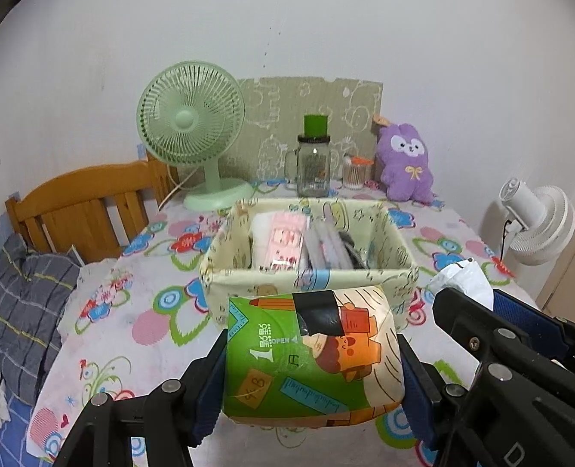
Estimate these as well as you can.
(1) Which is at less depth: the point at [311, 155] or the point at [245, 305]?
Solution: the point at [245, 305]
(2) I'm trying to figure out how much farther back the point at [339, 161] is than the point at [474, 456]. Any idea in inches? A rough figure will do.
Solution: about 26 inches
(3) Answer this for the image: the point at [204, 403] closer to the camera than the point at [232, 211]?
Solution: yes
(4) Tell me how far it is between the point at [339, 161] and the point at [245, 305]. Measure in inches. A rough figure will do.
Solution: about 26 inches
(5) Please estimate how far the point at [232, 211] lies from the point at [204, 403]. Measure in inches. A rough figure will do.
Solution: about 10 inches
